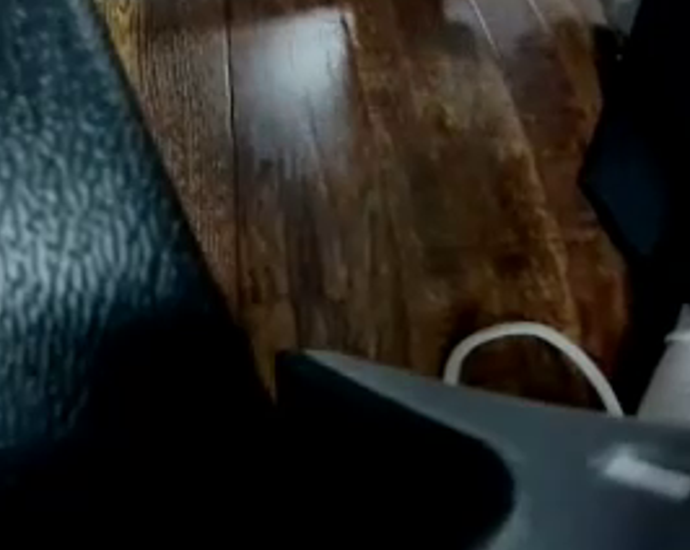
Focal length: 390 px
measured depth of the spot at x=250, y=315 (millimeters): 143
the spot at x=494, y=221 z distance from camera (millimeters): 194
farther from lens, the spot at x=16, y=258 or the spot at x=193, y=190: spot at x=193, y=190
distance between the spot at x=193, y=190 and the spot at x=494, y=221 (millimeters): 140
point-to-point distance the spot at x=473, y=81–the spot at x=99, y=258 (millimeters): 211
measured depth of the spot at x=297, y=265 (millimeters): 153
